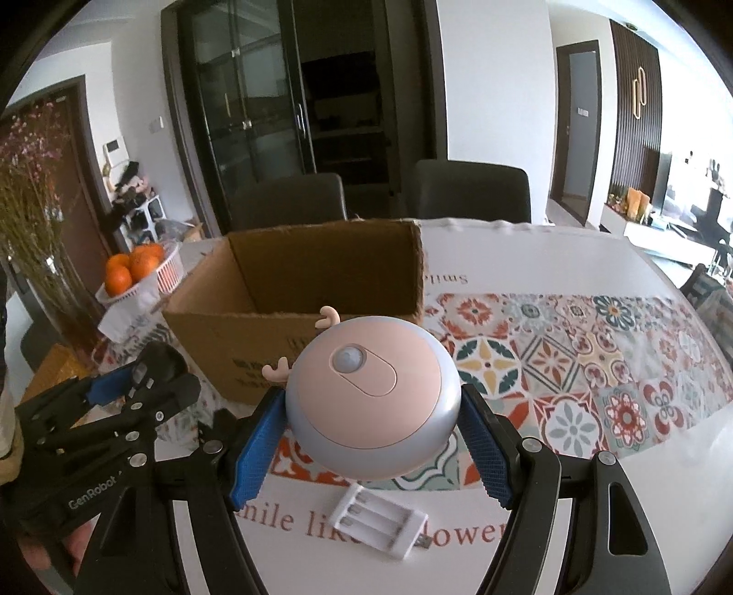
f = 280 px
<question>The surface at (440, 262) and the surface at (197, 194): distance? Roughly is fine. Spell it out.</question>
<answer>one hundred seventy-two centimetres</answer>
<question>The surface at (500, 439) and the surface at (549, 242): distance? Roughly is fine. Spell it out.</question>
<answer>sixty-two centimetres</answer>
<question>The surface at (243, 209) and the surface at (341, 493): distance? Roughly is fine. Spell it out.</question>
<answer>seventy-nine centimetres</answer>
